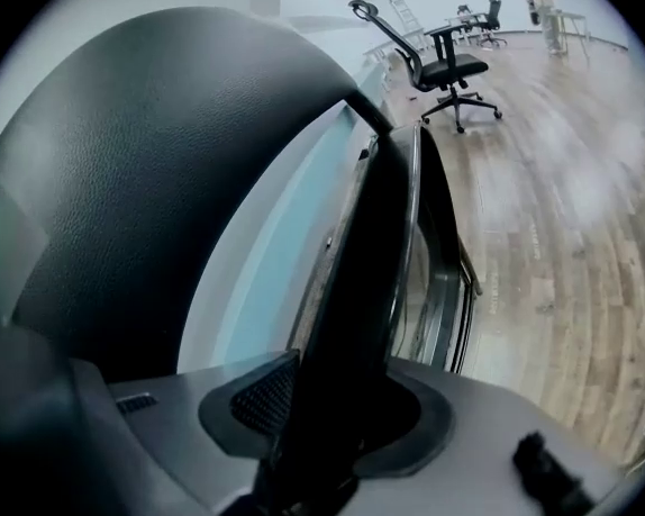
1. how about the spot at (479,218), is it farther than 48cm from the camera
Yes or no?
Yes
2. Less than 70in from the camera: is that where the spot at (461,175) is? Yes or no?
Yes
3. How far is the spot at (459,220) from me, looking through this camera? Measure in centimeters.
71.3cm
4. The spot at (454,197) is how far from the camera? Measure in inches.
30.6in
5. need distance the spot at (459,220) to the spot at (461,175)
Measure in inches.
13.4in
